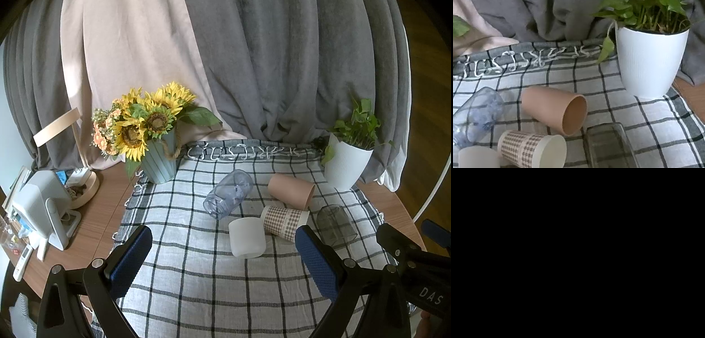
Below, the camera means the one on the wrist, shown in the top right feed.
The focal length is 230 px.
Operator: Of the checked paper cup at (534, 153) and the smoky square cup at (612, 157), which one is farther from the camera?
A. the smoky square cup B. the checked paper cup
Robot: A
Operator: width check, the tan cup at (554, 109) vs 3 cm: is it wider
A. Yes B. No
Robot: A
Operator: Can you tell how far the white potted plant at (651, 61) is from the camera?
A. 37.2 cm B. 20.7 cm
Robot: A
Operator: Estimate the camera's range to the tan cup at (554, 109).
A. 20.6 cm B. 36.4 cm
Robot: B
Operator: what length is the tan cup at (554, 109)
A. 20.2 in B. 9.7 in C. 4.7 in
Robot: C
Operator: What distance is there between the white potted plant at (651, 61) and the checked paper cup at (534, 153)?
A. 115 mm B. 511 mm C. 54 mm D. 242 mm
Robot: D
